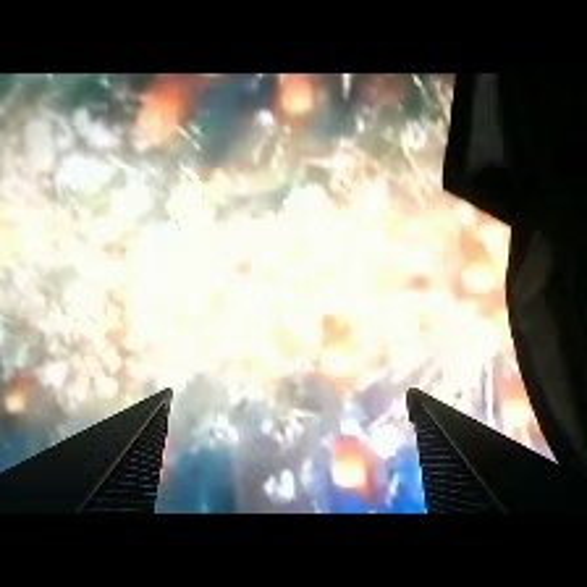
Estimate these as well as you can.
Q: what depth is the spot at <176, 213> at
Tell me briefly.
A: About 0.377 m from the camera.
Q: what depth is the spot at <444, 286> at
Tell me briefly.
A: About 0.349 m from the camera.
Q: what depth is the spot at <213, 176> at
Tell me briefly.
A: About 0.379 m from the camera.
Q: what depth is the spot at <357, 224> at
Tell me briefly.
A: About 0.362 m from the camera.
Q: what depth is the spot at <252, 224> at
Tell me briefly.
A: About 0.370 m from the camera.
